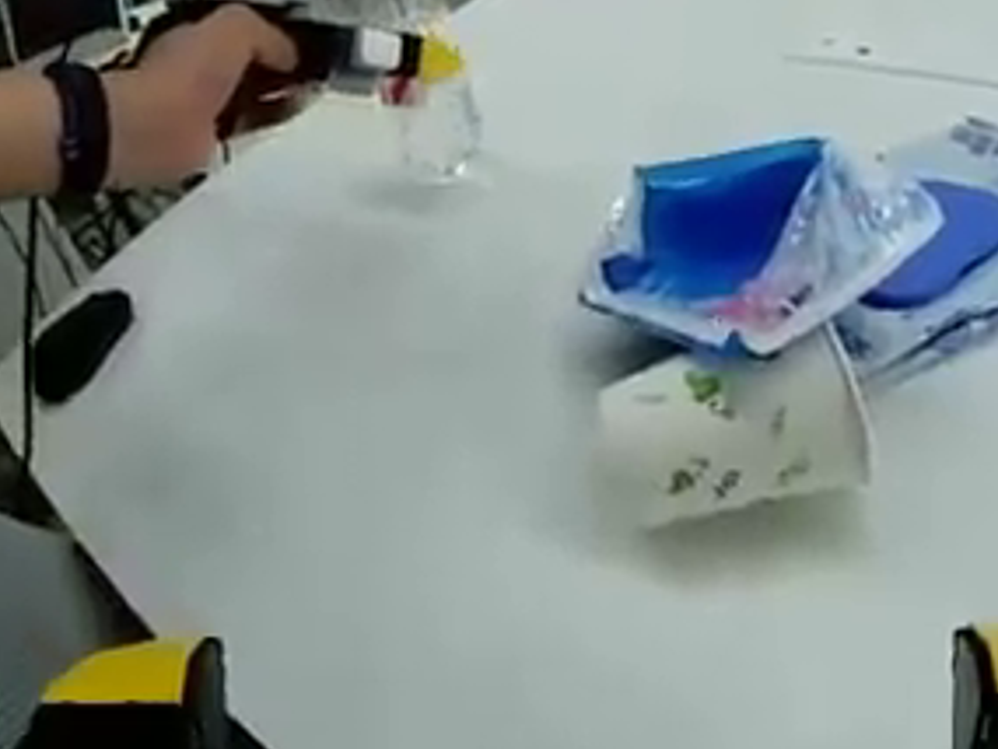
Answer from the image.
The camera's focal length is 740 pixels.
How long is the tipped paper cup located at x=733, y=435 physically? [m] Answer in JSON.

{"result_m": 0.087}

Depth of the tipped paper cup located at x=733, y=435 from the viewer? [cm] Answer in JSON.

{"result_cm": 22.7}

